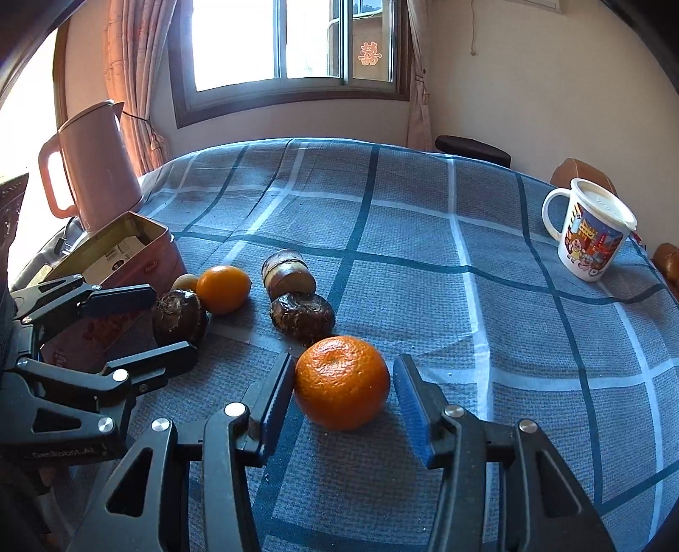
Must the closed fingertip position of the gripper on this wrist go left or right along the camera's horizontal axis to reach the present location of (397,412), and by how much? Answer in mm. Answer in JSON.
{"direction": "right", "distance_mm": 29}

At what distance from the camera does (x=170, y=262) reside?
184 millimetres

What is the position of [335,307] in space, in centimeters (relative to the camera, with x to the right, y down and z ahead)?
(-0.5, 1.1, 18.6)

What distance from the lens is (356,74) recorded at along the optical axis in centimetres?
139.5

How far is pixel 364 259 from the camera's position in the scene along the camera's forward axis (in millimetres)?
225

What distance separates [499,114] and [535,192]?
212.6 centimetres

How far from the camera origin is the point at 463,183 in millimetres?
289

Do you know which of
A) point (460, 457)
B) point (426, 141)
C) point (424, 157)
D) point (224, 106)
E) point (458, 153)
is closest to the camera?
point (460, 457)

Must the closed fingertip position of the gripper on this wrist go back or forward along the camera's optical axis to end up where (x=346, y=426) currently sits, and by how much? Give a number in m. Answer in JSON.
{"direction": "back", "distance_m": 0.023}

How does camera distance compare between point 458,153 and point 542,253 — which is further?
point 458,153

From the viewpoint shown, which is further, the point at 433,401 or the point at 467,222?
the point at 467,222

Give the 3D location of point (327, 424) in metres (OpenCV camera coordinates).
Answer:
(-0.006, 0.059, 0.105)

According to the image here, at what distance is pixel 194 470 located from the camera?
0.324 ft

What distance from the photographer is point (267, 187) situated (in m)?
0.319

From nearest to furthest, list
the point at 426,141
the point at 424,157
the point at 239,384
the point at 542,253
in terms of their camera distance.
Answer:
the point at 239,384 → the point at 542,253 → the point at 424,157 → the point at 426,141

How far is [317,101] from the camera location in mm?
1235

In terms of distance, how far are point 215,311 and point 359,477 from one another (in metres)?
0.140

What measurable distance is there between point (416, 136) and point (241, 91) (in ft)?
5.118

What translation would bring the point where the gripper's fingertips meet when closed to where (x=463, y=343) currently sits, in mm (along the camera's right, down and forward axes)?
(78, -3, 26)

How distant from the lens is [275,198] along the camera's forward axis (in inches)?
11.73

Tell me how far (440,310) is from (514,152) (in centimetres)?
234.1

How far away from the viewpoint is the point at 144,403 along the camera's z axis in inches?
4.79

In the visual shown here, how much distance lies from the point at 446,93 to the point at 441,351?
2.553m

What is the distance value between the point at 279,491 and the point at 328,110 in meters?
1.734

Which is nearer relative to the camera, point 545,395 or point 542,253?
point 545,395

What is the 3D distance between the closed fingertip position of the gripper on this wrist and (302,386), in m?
0.028

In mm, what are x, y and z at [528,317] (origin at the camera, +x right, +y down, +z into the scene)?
(154, 21, 175)
